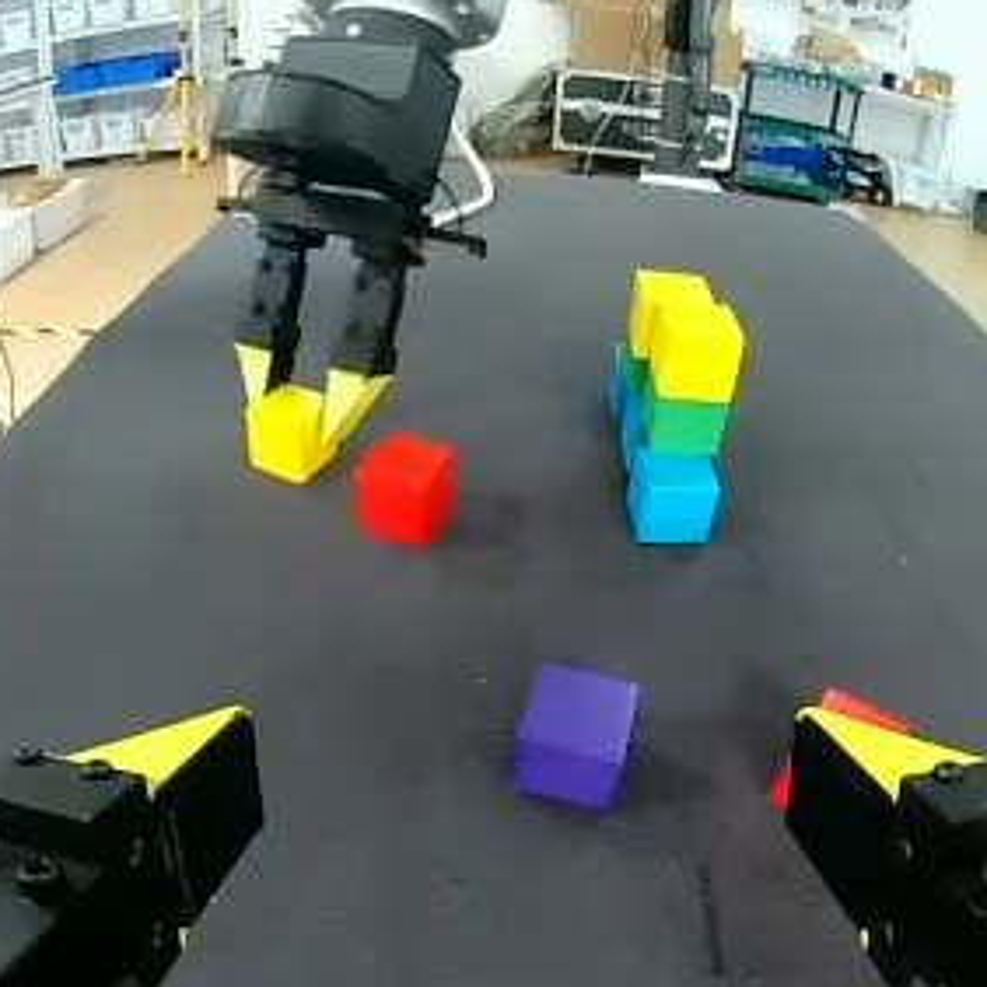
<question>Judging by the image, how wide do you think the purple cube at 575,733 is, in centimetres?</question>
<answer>About 3.0 centimetres, judging by the image.</answer>
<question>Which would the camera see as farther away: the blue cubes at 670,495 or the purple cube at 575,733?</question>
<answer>The blue cubes is the farther one.</answer>
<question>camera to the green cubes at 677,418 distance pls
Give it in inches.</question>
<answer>It's about 11.4 inches away.</answer>
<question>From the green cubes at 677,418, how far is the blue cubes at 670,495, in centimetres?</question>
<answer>~3.1 centimetres</answer>
